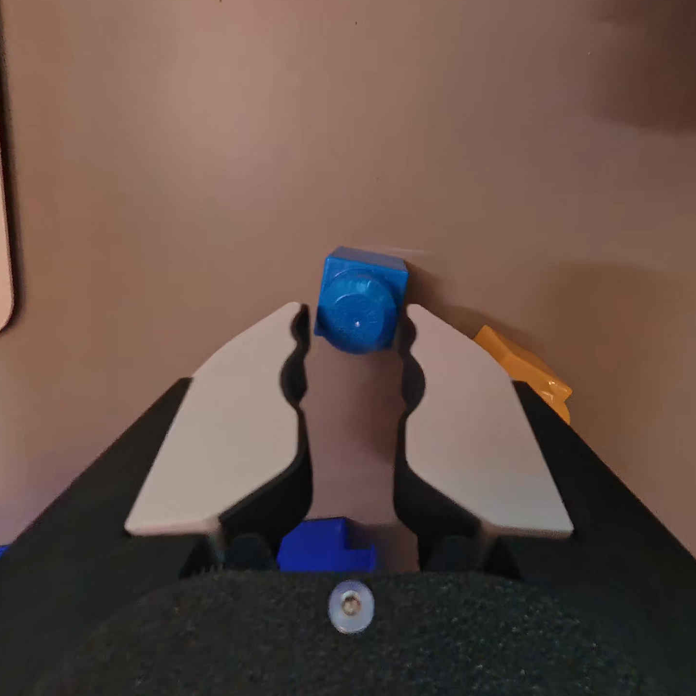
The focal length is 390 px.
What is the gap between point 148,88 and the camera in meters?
0.160

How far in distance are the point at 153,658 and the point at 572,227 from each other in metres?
0.190

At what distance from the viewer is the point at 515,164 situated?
15.8 centimetres

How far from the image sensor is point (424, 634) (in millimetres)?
47

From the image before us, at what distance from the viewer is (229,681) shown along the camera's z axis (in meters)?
0.044

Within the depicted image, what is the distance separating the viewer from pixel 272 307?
18.9cm

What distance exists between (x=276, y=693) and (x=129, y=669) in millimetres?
17

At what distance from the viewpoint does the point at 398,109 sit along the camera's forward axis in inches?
6.10

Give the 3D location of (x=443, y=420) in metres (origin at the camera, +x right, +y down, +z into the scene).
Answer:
(0.020, 0.015, 0.082)

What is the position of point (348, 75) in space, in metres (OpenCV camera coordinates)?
(0.000, -0.109, 0.152)

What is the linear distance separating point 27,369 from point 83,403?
33 millimetres

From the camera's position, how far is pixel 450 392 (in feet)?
0.290

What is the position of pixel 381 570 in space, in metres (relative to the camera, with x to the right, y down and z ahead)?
(0.021, 0.133, 0.239)

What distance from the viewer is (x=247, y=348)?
4.05 inches

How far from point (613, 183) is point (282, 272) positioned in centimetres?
14.7

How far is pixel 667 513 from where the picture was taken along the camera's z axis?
0.208 m

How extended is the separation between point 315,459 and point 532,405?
151mm
